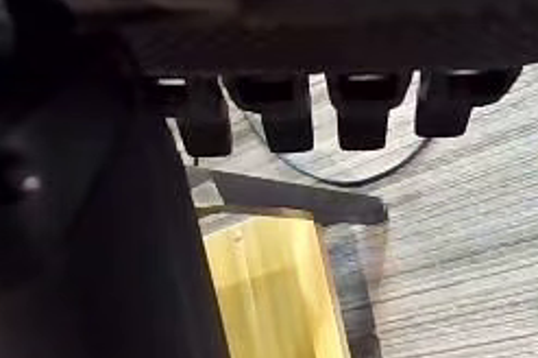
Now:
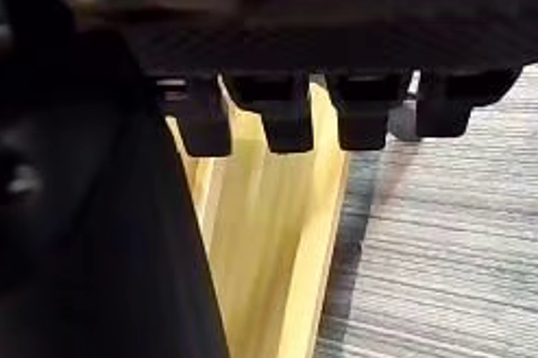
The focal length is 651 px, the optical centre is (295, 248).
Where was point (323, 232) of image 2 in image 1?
[333, 337]
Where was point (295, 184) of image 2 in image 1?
[289, 305]
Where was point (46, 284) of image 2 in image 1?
on the gripper
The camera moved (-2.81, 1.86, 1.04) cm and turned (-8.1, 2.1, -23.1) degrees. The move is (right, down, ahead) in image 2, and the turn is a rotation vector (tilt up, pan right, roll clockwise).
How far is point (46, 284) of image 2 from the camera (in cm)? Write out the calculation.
Same point in image 1: it moves with the camera, so can't triangulate
Estimated depth ≈ 5.0 cm
